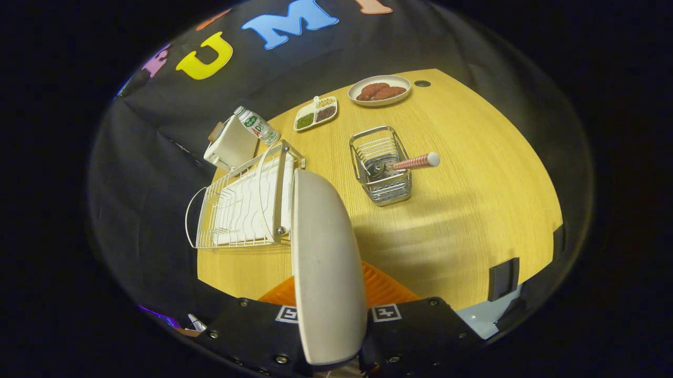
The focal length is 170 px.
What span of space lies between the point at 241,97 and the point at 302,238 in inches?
34.69

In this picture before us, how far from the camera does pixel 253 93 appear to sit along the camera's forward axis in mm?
588

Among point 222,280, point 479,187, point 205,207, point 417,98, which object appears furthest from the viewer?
point 205,207

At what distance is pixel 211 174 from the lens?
912 millimetres

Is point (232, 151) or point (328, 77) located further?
point (328, 77)

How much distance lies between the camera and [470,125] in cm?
26.6

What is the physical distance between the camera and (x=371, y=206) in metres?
0.30

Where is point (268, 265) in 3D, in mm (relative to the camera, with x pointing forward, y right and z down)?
(344, -166, 186)

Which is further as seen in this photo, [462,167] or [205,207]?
[205,207]

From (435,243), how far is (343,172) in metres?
0.24

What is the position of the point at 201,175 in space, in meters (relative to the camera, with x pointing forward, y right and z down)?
(0.831, -0.898, -0.154)

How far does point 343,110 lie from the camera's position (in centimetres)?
46.5

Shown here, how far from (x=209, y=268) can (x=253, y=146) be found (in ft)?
1.87

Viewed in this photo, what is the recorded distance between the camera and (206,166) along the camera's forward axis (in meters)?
0.88

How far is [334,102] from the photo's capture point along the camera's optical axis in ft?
1.60

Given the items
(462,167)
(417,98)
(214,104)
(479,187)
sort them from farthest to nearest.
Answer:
(214,104) > (417,98) > (462,167) > (479,187)

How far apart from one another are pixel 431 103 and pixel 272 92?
67.5cm

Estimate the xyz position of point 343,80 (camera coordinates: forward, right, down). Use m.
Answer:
(0.619, 0.010, -0.611)

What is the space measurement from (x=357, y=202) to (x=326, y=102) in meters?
0.43

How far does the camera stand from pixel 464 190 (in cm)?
23.4

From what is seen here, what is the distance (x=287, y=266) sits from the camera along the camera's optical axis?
0.32m

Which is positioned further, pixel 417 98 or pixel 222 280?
pixel 222 280

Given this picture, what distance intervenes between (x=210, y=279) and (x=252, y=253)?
34.4cm
